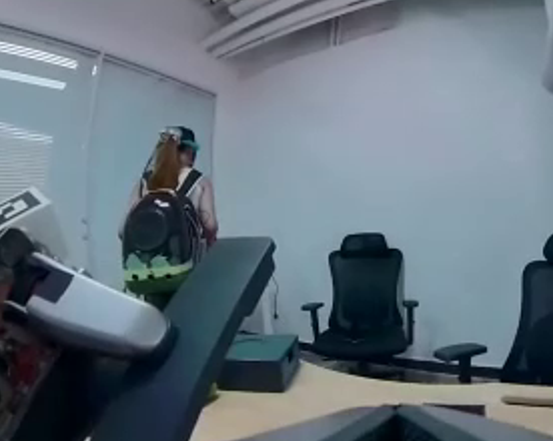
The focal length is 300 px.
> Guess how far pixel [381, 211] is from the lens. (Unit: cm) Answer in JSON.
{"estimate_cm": 192}
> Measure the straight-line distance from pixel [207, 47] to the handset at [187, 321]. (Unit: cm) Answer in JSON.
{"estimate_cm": 302}
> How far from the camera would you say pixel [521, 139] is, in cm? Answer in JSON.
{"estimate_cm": 135}
